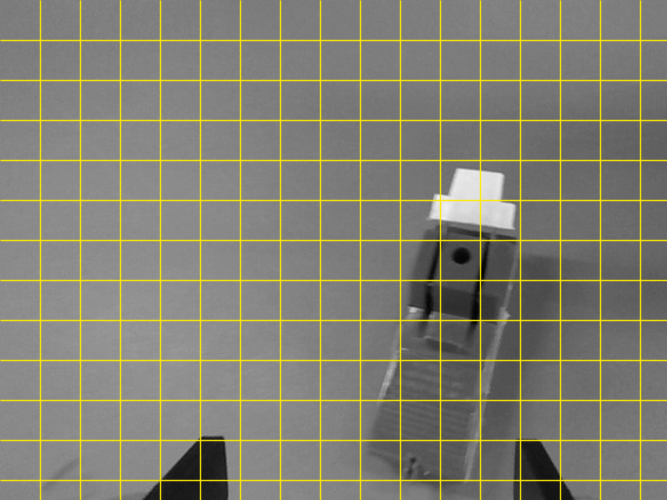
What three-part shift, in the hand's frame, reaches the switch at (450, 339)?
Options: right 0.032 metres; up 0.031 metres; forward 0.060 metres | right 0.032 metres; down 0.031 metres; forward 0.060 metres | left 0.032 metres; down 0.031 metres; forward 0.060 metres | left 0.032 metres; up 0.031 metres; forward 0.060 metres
right 0.032 metres; up 0.031 metres; forward 0.060 metres
